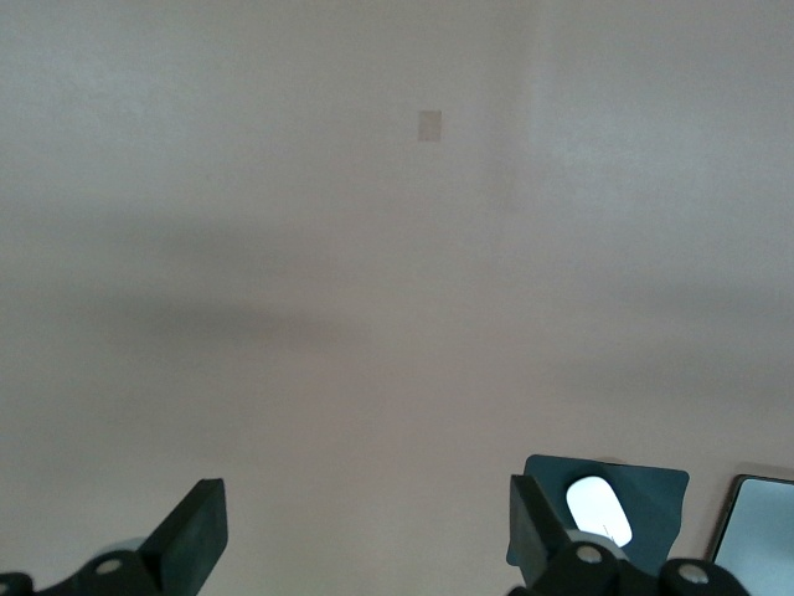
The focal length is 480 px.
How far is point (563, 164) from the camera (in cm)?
49.6
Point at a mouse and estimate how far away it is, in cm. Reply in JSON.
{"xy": [598, 509], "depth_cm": 57.0}
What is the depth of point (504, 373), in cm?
55.5
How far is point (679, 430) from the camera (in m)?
0.574
